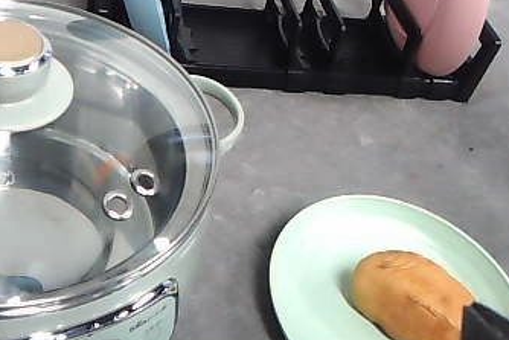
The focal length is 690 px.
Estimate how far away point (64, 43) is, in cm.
46.9
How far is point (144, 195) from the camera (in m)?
0.351
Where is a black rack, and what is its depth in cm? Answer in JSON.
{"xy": [314, 49], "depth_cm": 73.3}
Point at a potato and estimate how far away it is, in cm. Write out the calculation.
Location: (403, 290)
Endpoints: (392, 338), (435, 262)
Size in the image = √((435 - 392)² + (338 - 262)²) = 87 px
Physical size ≈ 6.3 cm
Distance from the camera = focal length × physical size / size in the image = 690 × 6.3 / 87 = 50.0 cm
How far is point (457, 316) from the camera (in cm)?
47.7
